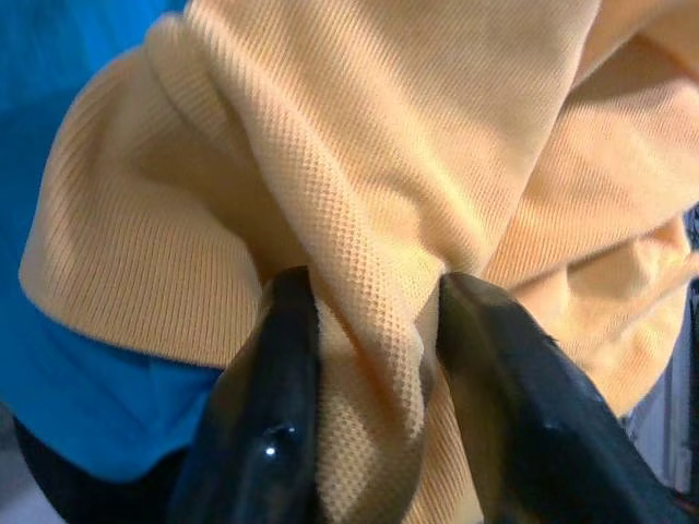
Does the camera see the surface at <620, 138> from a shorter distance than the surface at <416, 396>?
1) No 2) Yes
1)
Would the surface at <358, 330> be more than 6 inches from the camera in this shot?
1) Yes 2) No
2)
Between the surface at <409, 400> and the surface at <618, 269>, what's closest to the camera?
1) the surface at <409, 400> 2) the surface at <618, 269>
1)
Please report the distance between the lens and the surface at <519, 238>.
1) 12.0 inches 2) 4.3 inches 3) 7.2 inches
2)
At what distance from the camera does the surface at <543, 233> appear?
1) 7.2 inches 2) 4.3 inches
2)
